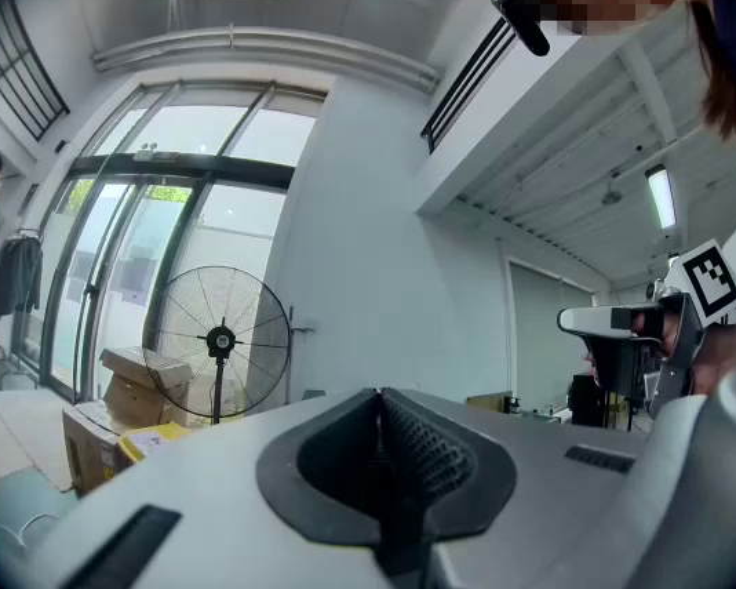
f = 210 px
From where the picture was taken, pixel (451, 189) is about 1.73 metres away.
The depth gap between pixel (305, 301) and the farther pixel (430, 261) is 0.45 metres.
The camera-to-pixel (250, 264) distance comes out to 1.83 metres.
